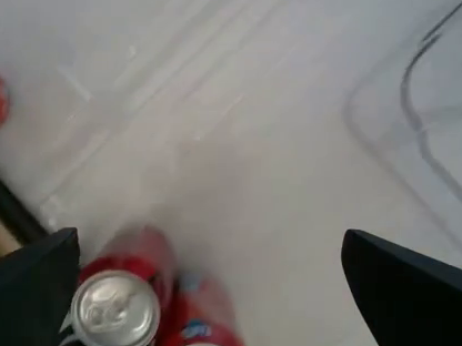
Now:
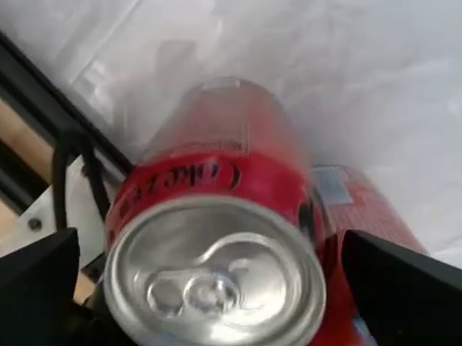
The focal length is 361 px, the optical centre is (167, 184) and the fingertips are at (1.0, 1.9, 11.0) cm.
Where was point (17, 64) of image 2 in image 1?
[10, 200]
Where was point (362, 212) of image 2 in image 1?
[204, 295]
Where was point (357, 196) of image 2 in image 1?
[203, 287]
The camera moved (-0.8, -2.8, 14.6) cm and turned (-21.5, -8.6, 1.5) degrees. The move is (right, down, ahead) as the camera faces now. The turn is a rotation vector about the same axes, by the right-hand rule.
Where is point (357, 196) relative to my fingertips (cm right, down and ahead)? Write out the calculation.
Match in image 1: (203, 287)
Lens distortion: small
With the camera's turn undone = (203, 287) rotated by (21.5, 8.6, -1.5) degrees = (258, 148)
Shift in x = 258 − 357 = -99 px
Pixels from centre = 258 − 167 = 91 px
Depth = (focal length × move right − pixels from centre × move ahead) / shift = (361 × (-0.8) − 91 × 14.6) / (-99) = (-288.8 − 1328.6) / (-99) = -1617.4 / (-99) = 16.3 cm
Right of the camera = (x − centre x) × depth / focal length = (357 − 167) × 16.3 / 361 = 8.6 cm
Down from the camera = (y − centre y) × depth / focal length = (196 − 184) × 16.3 / 361 = 0.5 cm
Offset = (right, down, depth) − fingertips = (8.6, 0.5, 16.3) − (1.0, 1.9, 11.0) = (7.6, -1.4, 5.3) cm
If I closed now, would that point be between the fingertips? no
